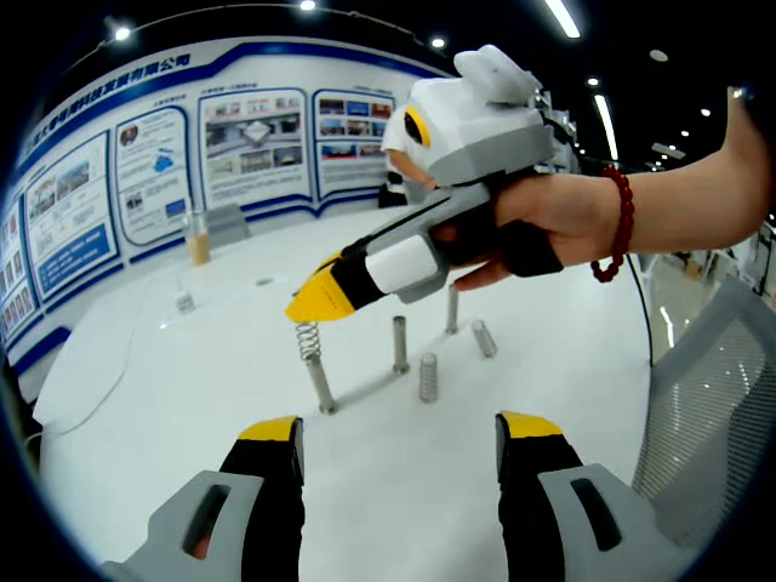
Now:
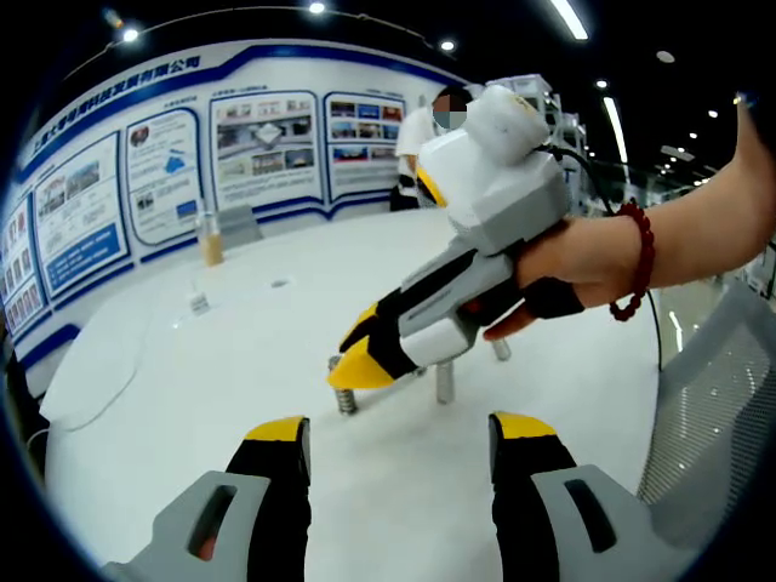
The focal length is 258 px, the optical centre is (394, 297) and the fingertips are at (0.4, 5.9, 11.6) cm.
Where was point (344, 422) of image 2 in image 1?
[329, 420]
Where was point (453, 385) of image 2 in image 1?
[438, 381]
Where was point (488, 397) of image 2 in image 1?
[475, 392]
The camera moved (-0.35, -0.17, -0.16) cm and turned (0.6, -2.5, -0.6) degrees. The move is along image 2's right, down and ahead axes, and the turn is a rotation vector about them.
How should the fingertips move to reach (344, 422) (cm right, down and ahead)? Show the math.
In image 1: (329, 420)
Lens distortion: small
With the camera's turn undone = (329, 420) rotated by (-0.6, 2.5, 0.6) degrees = (339, 421)
Shift in x = 339 − 344 = -5 px, too small to triangulate
Depth ≈ 19.5 cm
Right of the camera ≈ -4.1 cm
Down from the camera ≈ 10.5 cm
From the fingertips = (right, down, depth) − fingertips = (-4.1, 10.5, 19.5) − (0.4, 5.9, 11.6) = (-4.5, 4.6, 7.9) cm
Is that point where the fingertips would close? no
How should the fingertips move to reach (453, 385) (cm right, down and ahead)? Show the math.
In image 1: (438, 381)
Lens distortion: small
With the camera's turn undone = (438, 381) rotated by (-0.6, 2.5, 0.6) degrees = (449, 385)
Shift in x = 449 − 453 = -4 px, too small to triangulate
Depth ≈ 22.5 cm
Right of the camera ≈ 5.5 cm
Down from the camera ≈ 8.1 cm
From the fingertips = (right, down, depth) − fingertips = (5.5, 8.1, 22.5) − (0.4, 5.9, 11.6) = (5.1, 2.2, 10.9) cm
Is that point where the fingertips would close? no
